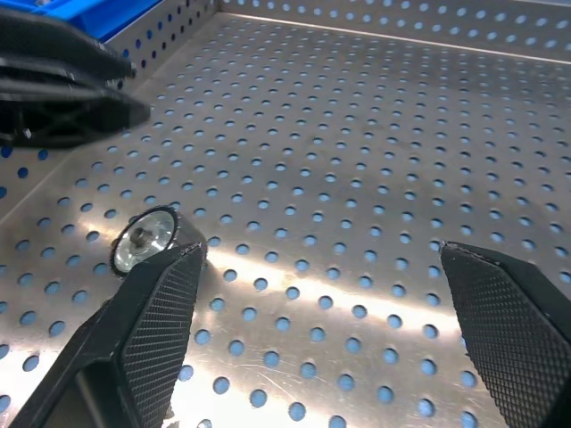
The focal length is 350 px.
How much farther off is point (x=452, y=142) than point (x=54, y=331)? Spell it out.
eighty-six millimetres
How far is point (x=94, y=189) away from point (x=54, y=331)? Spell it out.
eighty-seven millimetres
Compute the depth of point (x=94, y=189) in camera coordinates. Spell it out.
two hundred eleven millimetres
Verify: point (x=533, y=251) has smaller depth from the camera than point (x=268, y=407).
no
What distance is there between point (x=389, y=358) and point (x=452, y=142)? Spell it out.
one hundred sixty millimetres
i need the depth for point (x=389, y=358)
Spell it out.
one hundred fifty-four millimetres
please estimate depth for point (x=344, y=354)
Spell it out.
one hundred fifty-four millimetres
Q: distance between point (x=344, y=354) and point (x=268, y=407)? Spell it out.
thirty-nine millimetres
